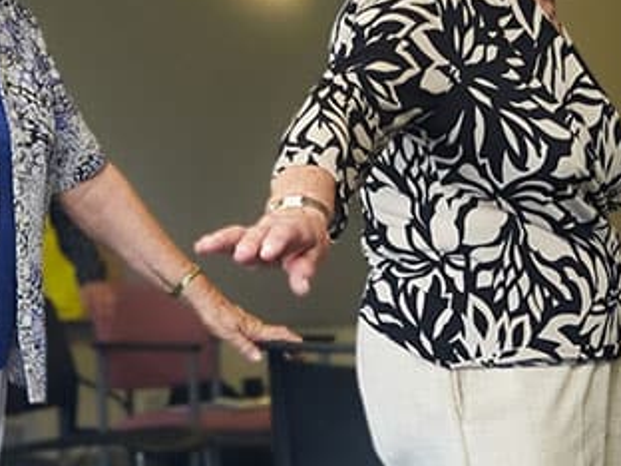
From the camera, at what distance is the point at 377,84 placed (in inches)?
87.5

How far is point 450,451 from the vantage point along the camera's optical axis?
2.41m

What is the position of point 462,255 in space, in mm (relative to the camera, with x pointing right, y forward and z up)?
(170, 2390, -26)

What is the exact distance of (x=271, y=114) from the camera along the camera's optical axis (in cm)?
938

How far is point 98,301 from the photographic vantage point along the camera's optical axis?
7.13 meters

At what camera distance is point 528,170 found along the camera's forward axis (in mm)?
2356

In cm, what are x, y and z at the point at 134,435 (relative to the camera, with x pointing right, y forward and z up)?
(-46, 557, -53)

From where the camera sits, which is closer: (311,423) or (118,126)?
(311,423)

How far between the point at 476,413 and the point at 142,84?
6502 millimetres

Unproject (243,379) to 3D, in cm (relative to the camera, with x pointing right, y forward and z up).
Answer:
(-28, 894, -61)

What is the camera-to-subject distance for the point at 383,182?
2431 millimetres

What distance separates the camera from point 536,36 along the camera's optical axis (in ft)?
7.88

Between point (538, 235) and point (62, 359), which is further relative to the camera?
point (62, 359)

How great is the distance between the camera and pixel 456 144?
2343 millimetres

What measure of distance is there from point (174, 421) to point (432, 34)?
14.6 ft

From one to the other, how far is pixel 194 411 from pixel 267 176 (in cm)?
294

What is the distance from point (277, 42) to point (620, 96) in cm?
255

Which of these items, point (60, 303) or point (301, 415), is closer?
point (301, 415)

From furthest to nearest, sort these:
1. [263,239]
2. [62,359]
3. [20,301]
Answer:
[62,359] → [20,301] → [263,239]

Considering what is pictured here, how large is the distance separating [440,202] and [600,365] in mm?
270

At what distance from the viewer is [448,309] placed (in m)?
2.39

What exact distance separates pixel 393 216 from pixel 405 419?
0.23m

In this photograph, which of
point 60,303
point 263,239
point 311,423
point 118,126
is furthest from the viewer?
point 118,126
